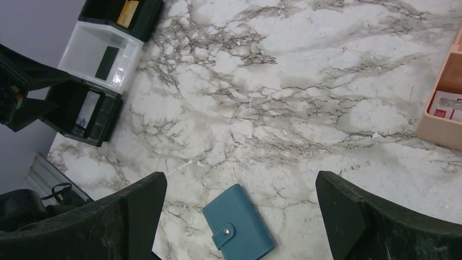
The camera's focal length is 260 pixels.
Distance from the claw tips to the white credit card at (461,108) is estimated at 28 cm.
